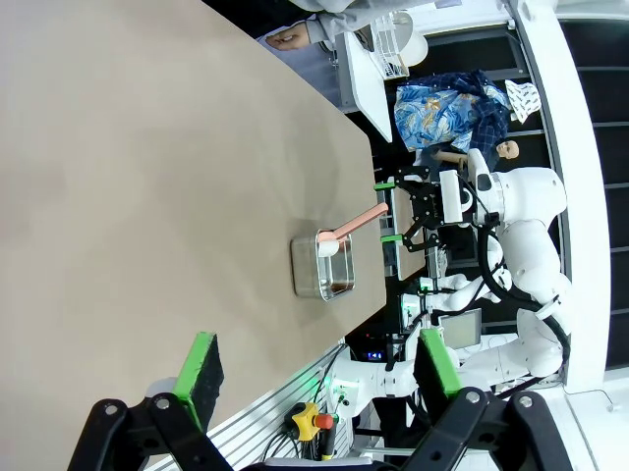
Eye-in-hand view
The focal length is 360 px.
How much distance separates the camera from the surface at (518, 177)?
It's 0.527 meters away.
Out of the surface at (17, 247) and the surface at (278, 290), which one is the farther away?
It's the surface at (278, 290).
Depth reading at the surface at (287, 108)?
I'd say 0.661 meters.
How far would I have to move to get from the surface at (287, 108) to the surface at (17, 247) in a straight line?
Looks like 0.553 meters.
distance from camera to the surface at (399, 117)?
It's about 1.918 meters away.
Checking: how far is the surface at (76, 355) from my camera right now?
Somewhere near 0.247 meters.
How far away from the viewer does the surface at (552, 160) sit?
Roughly 3.846 meters.
Estimate, in the real 3D scene, the distance from the surface at (278, 290) to the surface at (518, 177).
I get 0.445 meters.
